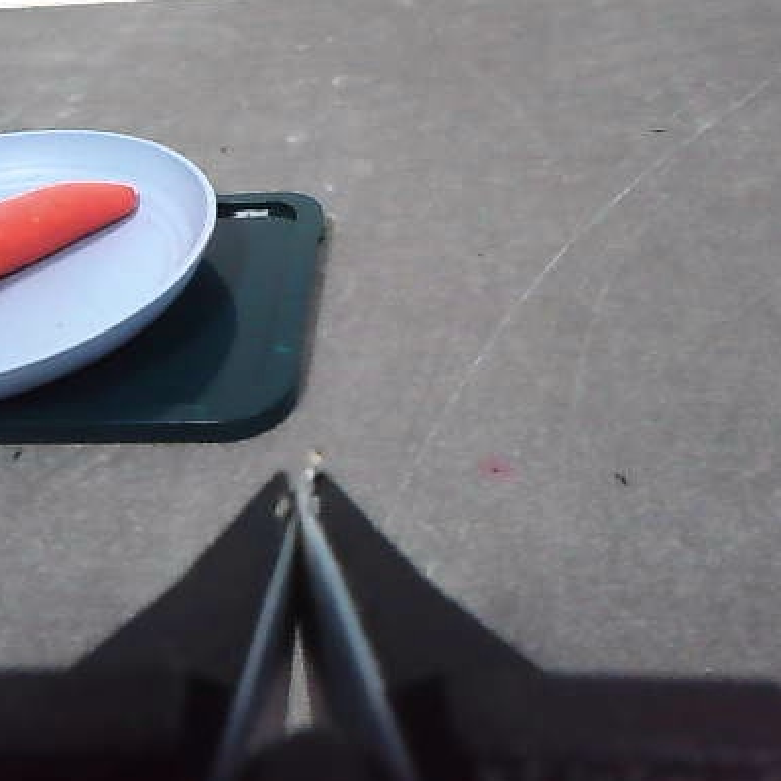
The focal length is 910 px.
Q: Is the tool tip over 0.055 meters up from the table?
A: yep
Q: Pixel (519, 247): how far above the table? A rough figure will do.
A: 0.00 meters
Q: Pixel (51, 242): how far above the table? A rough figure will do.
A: 0.02 meters
